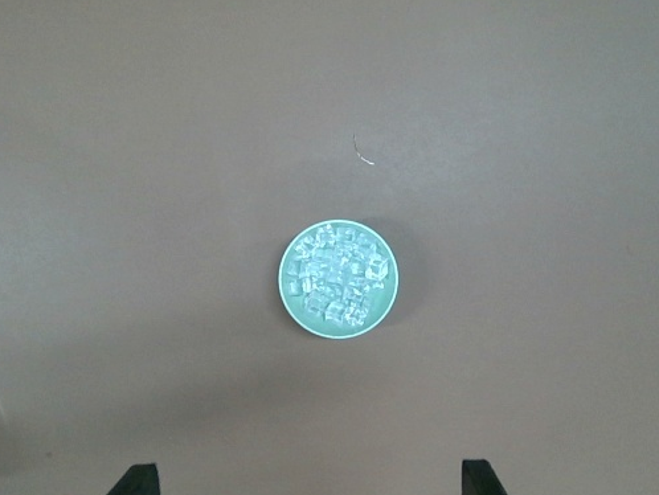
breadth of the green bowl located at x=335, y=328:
136 millimeters.
